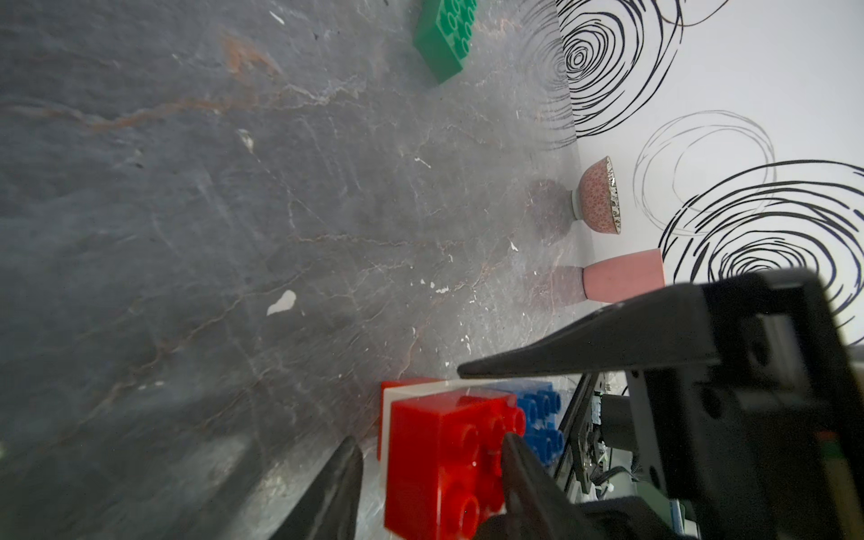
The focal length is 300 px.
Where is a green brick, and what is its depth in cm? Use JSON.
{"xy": [442, 38], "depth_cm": 18.6}
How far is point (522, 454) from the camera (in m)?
0.081
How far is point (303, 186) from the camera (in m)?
0.119
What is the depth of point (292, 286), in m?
0.111
